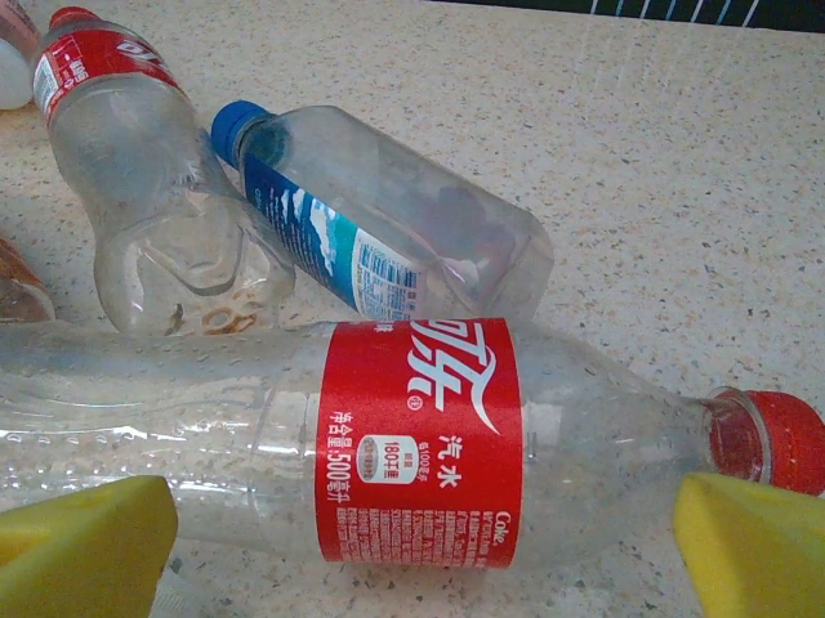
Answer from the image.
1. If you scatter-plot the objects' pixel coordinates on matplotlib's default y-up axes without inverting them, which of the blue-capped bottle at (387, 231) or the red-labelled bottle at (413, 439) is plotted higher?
the red-labelled bottle
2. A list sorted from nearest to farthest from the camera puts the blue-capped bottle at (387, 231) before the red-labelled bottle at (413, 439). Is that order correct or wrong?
wrong
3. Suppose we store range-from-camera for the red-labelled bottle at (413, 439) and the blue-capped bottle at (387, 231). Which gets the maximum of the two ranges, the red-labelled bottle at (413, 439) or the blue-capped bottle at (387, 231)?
the blue-capped bottle
